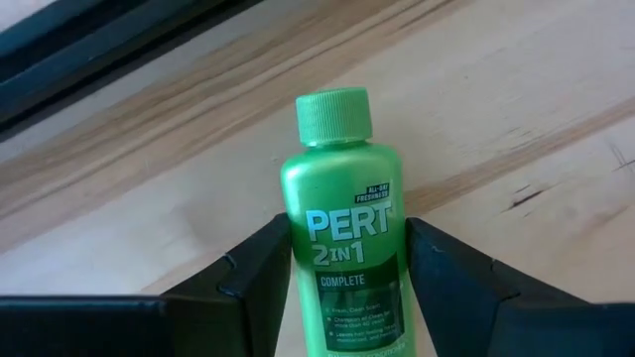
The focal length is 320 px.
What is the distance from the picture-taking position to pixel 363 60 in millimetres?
110

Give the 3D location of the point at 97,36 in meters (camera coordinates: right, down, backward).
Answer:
(-0.068, -0.045, -0.098)

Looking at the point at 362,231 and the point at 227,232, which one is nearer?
the point at 362,231

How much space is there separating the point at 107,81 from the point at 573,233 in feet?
0.58

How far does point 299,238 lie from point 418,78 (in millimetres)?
68

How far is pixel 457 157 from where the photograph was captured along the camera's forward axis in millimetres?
114

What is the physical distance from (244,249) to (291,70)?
0.210 feet

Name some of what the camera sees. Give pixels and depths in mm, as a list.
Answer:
- green bottle (341,247): 90 mm

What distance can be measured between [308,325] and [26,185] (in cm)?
11.5

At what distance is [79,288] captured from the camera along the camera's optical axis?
0.12 meters

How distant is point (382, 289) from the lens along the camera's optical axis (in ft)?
0.30

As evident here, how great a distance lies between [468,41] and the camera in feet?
0.36

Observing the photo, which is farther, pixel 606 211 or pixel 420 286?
pixel 606 211

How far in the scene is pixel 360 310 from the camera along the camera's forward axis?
0.304 feet

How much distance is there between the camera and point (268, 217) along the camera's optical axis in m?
0.12

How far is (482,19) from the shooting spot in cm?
10.8

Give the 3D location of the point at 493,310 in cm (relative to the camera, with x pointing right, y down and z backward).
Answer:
(3.3, 2.5, -6.0)
